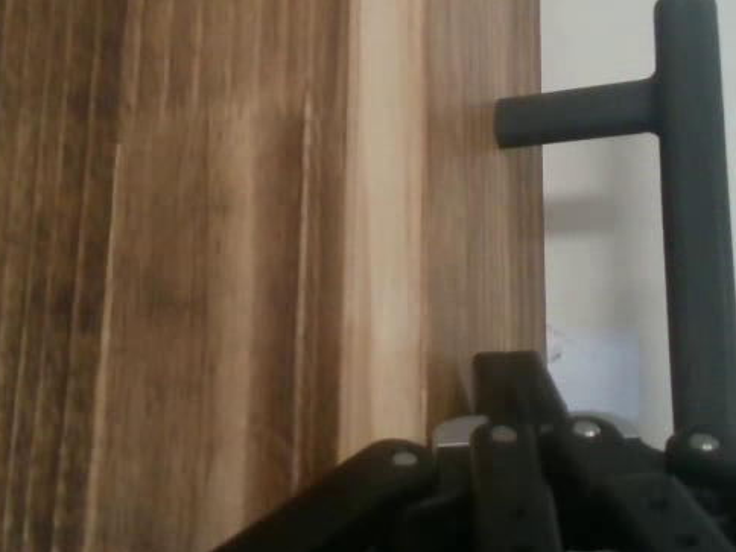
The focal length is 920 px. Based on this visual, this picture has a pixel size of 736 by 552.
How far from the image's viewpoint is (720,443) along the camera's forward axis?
136mm

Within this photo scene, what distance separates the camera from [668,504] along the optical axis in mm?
113

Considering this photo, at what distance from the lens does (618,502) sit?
0.115 m

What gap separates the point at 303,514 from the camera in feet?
0.400

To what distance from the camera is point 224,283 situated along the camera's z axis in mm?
189

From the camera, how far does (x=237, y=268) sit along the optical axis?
0.618ft

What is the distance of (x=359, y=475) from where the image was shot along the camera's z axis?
0.131m
